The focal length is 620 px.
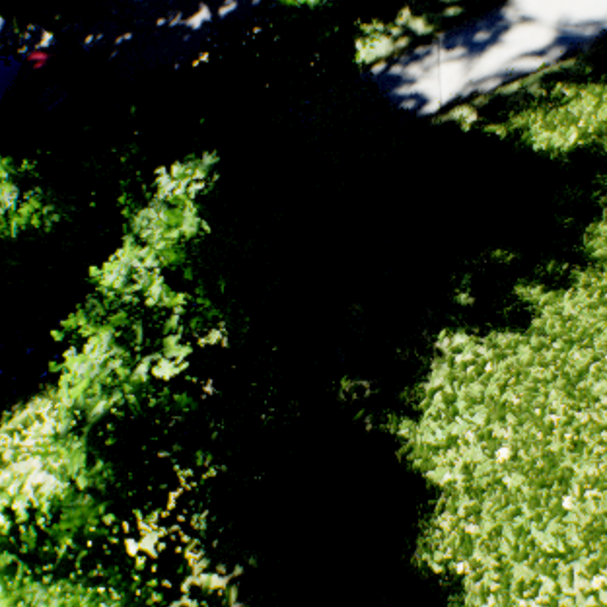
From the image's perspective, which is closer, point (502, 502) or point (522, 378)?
point (502, 502)

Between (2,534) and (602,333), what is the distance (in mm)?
3585

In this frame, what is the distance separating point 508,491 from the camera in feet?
11.6

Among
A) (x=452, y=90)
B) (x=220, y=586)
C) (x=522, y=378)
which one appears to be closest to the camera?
(x=522, y=378)

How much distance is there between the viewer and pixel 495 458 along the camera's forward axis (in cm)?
369

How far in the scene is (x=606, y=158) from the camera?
4.42 meters

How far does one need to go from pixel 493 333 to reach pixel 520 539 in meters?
1.43

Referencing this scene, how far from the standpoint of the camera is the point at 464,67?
236 inches

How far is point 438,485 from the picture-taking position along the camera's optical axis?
389 centimetres

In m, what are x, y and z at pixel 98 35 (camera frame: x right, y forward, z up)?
(-3.97, 13.25, 5.40)

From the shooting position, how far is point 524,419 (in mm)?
3708

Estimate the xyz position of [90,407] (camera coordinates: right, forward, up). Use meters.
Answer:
(-1.25, 4.09, -0.64)

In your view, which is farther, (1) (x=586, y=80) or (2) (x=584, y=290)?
(1) (x=586, y=80)

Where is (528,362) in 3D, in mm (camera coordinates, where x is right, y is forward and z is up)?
(1474, 3853, -385)

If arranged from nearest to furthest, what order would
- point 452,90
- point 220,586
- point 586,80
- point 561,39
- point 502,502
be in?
point 502,502 → point 220,586 → point 586,80 → point 561,39 → point 452,90

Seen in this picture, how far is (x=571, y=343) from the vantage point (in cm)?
381

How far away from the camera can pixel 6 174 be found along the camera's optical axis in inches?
283

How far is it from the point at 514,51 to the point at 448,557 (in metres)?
4.57

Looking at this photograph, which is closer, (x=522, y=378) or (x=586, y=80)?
(x=522, y=378)

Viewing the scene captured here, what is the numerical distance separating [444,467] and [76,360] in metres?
2.51

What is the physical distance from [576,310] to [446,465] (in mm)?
1337

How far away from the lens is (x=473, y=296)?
455 centimetres

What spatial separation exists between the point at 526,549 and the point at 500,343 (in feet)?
4.53
